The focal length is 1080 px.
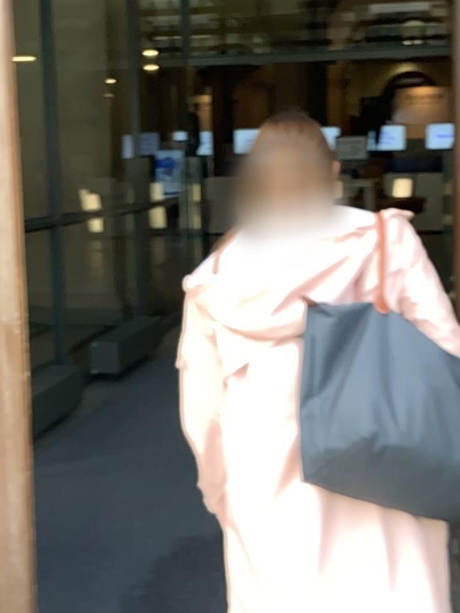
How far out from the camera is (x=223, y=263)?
1944 mm

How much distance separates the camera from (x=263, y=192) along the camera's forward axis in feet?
6.86

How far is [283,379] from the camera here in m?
1.85

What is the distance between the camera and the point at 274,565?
1.77 m

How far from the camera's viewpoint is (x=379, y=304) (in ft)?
6.16

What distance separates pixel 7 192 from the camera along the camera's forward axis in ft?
7.90

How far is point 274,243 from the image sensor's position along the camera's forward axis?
1.96 metres

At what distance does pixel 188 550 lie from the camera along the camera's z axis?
417cm
